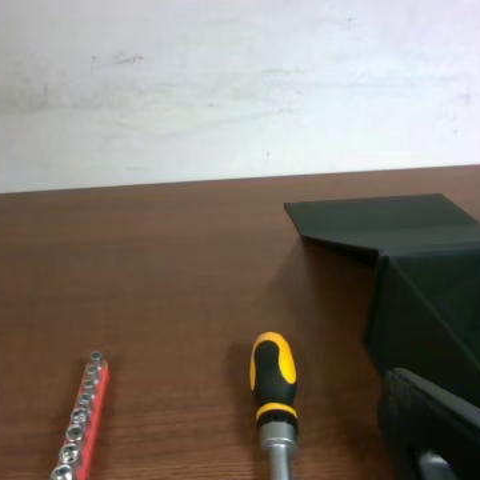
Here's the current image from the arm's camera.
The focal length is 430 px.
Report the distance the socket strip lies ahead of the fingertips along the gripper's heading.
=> Approx. 4.4 in.
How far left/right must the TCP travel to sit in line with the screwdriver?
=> Roughly 2.5 in right for the screwdriver.
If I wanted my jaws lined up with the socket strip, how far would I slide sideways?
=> 2.2 in left, approximately.
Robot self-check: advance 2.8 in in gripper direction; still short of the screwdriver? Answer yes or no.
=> yes
